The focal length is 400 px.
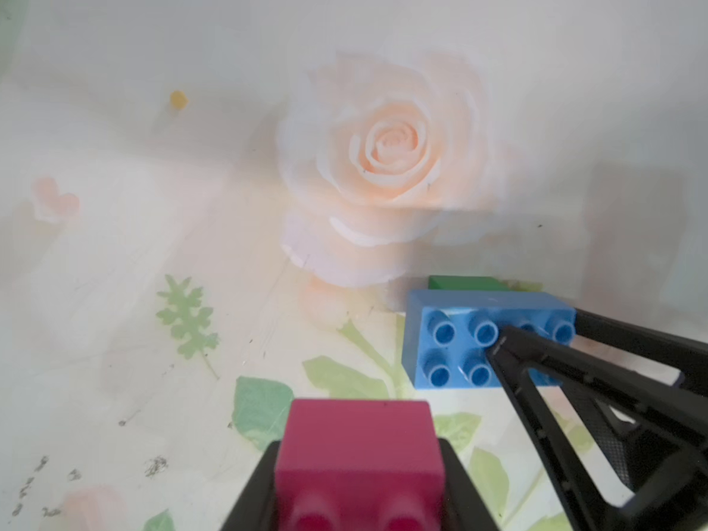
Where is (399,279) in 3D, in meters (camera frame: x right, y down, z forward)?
(0.021, 0.005, 0.187)

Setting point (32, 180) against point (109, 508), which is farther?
point (109, 508)

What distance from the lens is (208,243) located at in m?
0.171

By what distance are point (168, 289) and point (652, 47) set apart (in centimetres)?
24.3

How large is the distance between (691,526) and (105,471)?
220mm

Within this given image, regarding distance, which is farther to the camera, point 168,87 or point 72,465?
point 72,465

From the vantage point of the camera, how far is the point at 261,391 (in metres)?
0.191

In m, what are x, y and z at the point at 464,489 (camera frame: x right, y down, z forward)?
(0.022, 0.040, 0.080)

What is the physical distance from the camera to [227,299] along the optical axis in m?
0.178

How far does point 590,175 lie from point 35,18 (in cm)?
23.9

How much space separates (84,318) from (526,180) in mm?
203

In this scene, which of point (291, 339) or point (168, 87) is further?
point (291, 339)

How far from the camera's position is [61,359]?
0.571 feet

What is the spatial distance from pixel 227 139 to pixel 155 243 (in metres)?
0.051

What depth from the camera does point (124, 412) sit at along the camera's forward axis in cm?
18.4

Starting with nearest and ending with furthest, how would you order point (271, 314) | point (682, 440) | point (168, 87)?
point (682, 440) < point (168, 87) < point (271, 314)

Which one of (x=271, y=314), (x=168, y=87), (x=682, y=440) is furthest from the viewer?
(x=271, y=314)

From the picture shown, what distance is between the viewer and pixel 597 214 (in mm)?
195

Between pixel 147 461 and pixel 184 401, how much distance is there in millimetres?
32

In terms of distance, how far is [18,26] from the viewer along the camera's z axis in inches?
5.60

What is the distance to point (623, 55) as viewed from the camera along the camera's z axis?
17.8cm

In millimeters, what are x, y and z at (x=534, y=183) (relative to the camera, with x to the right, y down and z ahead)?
(85, -37, 186)

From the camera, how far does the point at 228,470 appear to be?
0.650 ft
